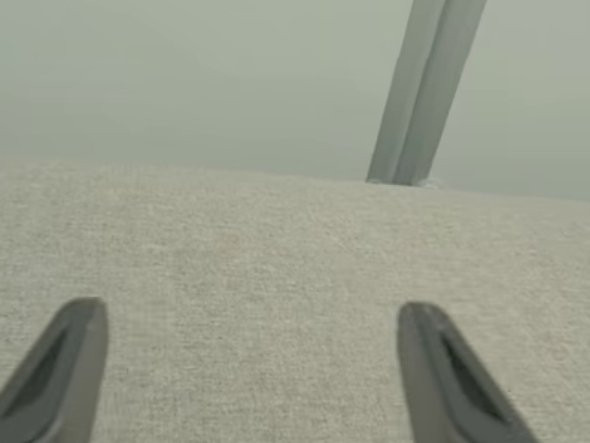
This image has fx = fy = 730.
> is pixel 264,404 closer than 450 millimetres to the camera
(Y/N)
Y
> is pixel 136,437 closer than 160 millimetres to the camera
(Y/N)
N
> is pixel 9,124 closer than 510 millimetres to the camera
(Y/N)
N
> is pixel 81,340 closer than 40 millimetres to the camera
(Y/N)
N
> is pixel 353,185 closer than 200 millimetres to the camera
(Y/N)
N
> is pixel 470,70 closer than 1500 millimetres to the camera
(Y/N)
Y
